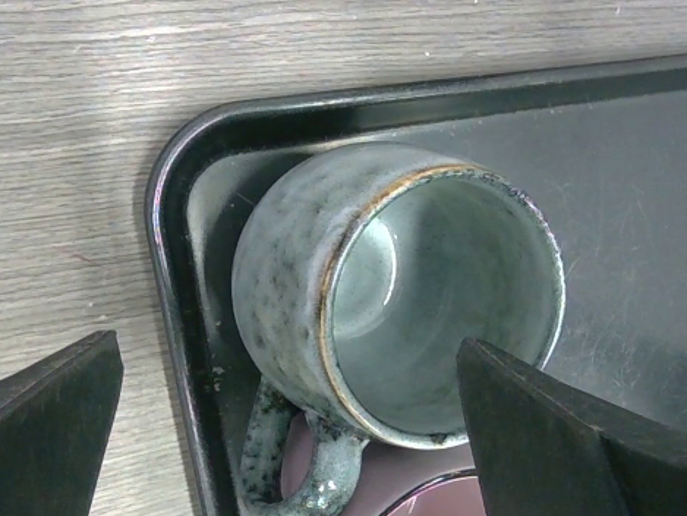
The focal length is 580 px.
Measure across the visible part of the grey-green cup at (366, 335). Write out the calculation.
Physical span ≈ 9.5 cm
Edge pixels: (243, 341), (559, 327)
Span in the image = √((559 − 243)² + (341 − 327)²) = 316 px
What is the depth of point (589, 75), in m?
0.239
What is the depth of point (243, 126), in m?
0.201
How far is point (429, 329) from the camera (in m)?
0.221
